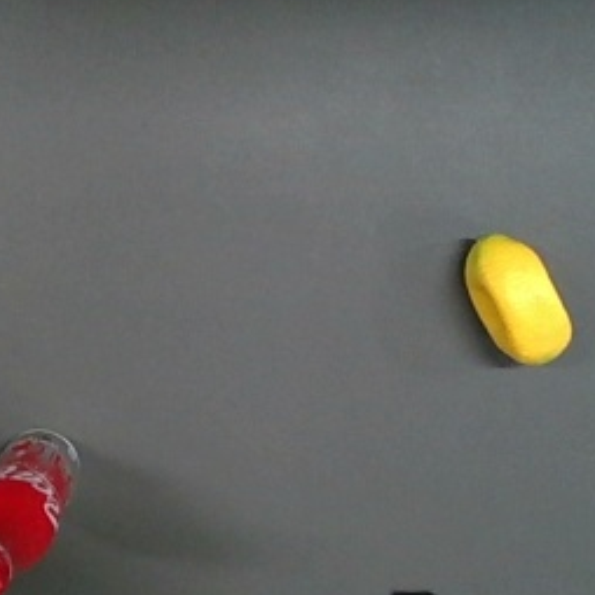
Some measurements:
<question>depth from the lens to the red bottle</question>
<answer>~48 cm.</answer>
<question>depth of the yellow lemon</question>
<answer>~54 cm.</answer>
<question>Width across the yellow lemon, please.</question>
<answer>~5 cm.</answer>
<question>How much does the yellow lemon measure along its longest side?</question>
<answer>~9 cm.</answer>
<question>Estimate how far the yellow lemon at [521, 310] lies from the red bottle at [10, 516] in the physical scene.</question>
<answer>~32 cm.</answer>
